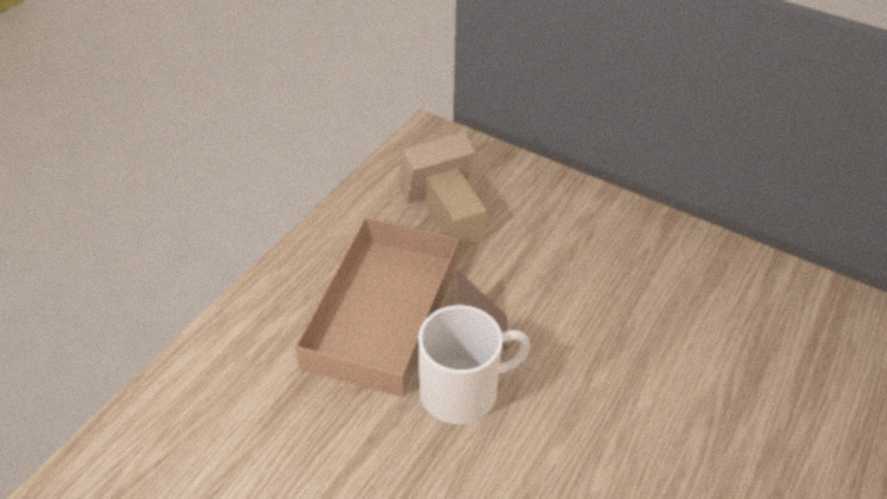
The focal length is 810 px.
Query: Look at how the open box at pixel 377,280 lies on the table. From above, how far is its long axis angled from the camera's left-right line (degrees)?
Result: About 73 deg
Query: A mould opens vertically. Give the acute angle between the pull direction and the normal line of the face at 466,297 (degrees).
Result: About 53 deg
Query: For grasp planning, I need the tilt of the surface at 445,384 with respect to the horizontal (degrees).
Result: About 90 deg
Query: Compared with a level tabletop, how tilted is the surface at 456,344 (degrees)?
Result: About 90 deg
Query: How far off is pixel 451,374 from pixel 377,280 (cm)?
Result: About 23.5 cm
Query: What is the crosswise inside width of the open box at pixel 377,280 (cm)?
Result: About 12.0 cm
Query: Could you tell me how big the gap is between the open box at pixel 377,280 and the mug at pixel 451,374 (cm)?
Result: About 1.2 cm
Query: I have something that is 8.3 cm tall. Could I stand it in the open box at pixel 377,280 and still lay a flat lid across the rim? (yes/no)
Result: No
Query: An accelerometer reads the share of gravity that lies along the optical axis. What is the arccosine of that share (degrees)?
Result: About 43 deg
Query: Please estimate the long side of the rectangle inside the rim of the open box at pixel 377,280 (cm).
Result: About 20.8 cm
